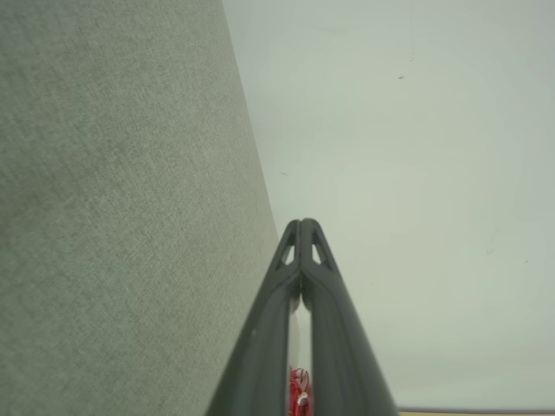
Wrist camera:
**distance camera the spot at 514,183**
49.2 cm

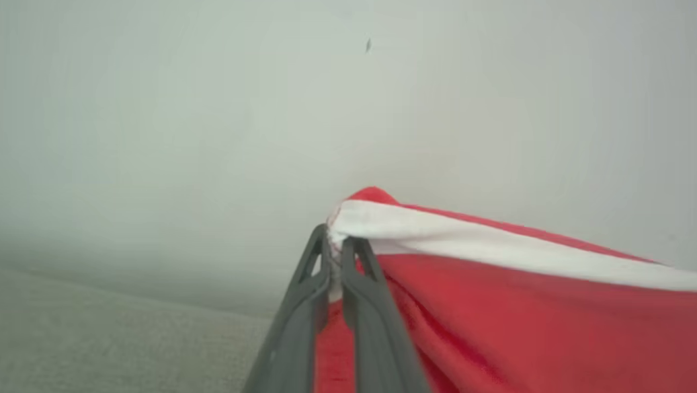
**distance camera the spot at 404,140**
34.5 cm

